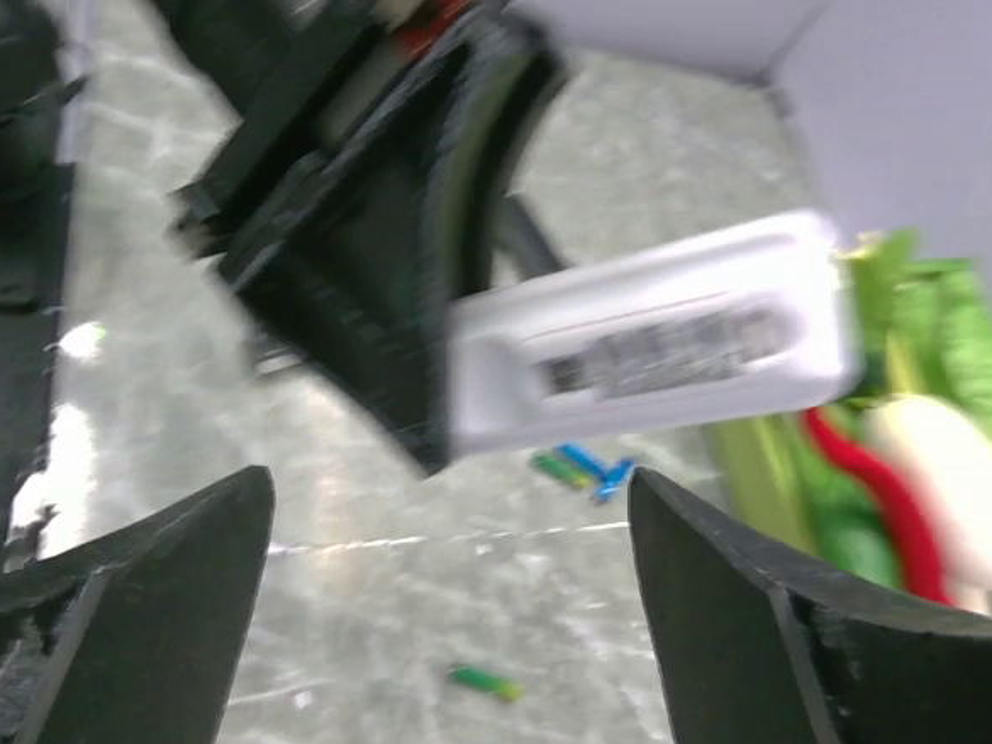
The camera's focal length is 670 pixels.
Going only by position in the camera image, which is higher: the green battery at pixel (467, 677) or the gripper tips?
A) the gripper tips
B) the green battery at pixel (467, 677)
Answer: A
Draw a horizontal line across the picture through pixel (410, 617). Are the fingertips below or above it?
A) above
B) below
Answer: A
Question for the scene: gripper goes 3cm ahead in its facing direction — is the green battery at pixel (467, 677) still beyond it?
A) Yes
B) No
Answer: A
